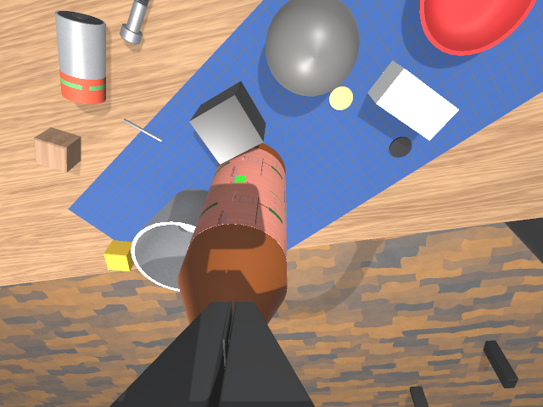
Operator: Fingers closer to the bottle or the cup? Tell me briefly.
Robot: That's the bottle.
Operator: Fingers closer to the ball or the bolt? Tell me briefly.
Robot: That's the ball.
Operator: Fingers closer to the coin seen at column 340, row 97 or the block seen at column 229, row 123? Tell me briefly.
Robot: That's the block.
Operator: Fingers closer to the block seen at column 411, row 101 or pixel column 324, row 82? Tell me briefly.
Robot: That's pixel column 324, row 82.
